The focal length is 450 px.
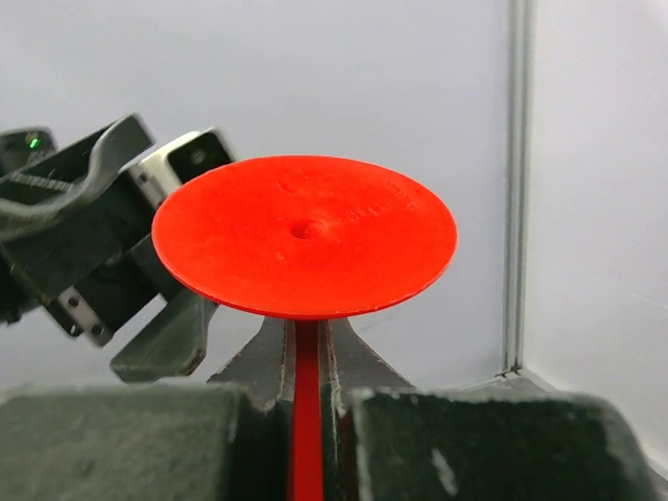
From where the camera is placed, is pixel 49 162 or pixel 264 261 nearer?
pixel 264 261

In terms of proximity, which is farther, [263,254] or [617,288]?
[617,288]

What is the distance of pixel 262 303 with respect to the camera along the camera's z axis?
92mm

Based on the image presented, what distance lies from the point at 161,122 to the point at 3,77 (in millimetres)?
206

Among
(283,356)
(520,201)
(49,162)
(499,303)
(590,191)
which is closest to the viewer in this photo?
(283,356)

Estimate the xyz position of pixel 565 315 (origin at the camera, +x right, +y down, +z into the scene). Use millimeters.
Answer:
(414, 117, 824)

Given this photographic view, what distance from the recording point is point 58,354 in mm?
698

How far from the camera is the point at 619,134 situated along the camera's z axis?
2.162 feet

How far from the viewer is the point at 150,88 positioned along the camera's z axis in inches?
25.21

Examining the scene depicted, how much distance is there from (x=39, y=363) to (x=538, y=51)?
963 mm

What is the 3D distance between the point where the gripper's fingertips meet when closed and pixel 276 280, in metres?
0.052

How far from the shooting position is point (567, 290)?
2.654 feet

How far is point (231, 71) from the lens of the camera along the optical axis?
66.8cm

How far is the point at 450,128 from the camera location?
80.0cm

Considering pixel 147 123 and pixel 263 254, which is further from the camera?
pixel 147 123

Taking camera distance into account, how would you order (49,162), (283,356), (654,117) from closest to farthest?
(283,356)
(49,162)
(654,117)

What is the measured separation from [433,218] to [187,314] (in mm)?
163

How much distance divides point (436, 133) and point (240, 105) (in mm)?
341

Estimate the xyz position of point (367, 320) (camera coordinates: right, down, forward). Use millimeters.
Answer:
(63, 133, 858)

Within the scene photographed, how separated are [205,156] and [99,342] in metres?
0.138

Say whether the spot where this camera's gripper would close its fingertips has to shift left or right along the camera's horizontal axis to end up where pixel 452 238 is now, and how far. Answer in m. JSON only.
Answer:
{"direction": "right", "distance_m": 0.037}

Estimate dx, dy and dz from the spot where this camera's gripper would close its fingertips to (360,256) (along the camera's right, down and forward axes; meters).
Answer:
(0.014, -0.016, -0.043)

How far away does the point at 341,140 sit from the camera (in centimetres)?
74.8

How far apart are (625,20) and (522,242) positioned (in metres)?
0.396

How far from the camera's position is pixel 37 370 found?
2.279 feet

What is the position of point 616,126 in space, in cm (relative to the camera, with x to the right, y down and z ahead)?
(40.5, -17.8, 66.1)

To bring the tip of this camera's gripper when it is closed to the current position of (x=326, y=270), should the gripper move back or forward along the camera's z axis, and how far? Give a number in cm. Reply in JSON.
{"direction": "back", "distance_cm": 4.7}
